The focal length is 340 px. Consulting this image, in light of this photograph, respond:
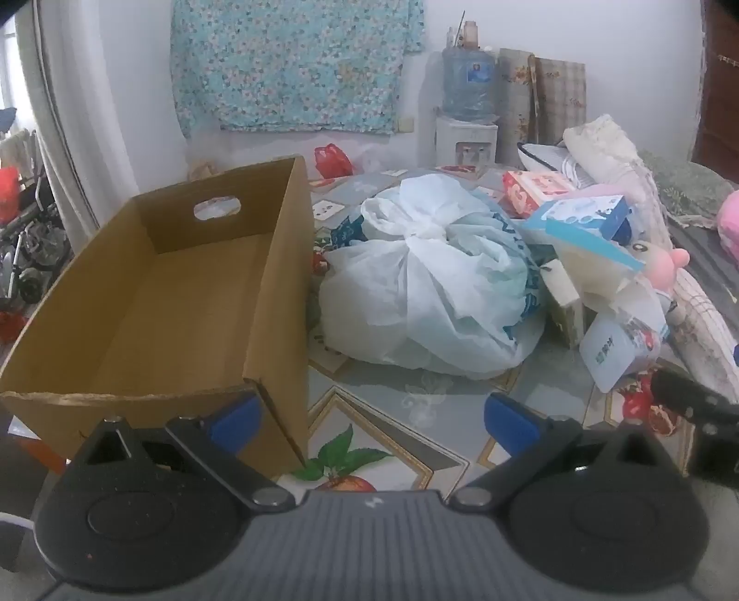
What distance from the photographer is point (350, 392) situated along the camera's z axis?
0.972ft

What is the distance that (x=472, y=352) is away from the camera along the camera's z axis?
265 millimetres

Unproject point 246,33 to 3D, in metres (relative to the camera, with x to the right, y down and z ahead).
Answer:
(-0.661, -1.475, 1.262)

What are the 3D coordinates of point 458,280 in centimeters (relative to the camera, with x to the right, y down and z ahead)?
(6.5, -2.8, 25.8)

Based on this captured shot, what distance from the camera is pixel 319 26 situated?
1295 mm

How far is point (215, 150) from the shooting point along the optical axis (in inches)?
66.49

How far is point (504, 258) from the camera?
263mm

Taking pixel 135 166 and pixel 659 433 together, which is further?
pixel 135 166

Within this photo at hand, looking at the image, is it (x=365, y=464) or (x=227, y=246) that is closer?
(x=365, y=464)

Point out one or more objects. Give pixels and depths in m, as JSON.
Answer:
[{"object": "tied plastic bag", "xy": [430, 278], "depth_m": 0.259}, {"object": "bench", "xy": [415, 397], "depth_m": 0.288}, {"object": "cardboard box", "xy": [184, 286], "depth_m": 0.425}]

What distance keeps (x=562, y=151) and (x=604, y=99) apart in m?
1.596

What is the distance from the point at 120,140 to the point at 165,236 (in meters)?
1.166

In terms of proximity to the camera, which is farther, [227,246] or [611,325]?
[227,246]

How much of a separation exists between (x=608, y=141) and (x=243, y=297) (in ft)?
2.308

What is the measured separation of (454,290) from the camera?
256 mm

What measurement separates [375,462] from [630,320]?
239 millimetres

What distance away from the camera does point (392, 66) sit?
148.0cm

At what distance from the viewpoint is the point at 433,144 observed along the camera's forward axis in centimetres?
180.7
